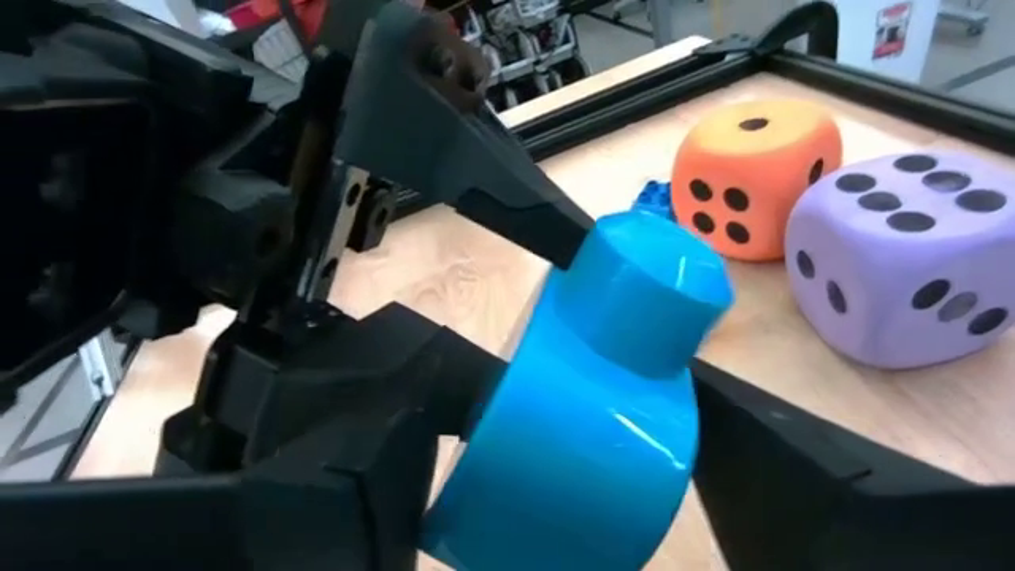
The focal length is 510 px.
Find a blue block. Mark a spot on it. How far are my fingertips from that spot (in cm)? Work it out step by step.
Where the fingertips would meet: pixel (559, 376), depth ≈ 10.9 cm
Blue block: pixel (562, 494), depth ≈ 7.3 cm
Ahead = object depth - fingertip depth = 7.3 - 10.9 = -3.6 cm
Right of the fingertips ≈ -0.3 cm
Down from the fingertips ≈ 1.1 cm
Straight-line distance = √(ahead² + right² + down²) = √((-3.6)² + (-0.3)² + 1.1²) = 3.8 cm
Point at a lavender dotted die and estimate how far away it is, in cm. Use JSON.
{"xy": [985, 200], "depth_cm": 21.8}
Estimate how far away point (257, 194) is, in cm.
10.4
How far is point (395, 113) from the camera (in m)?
0.10
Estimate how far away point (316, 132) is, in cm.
11.4
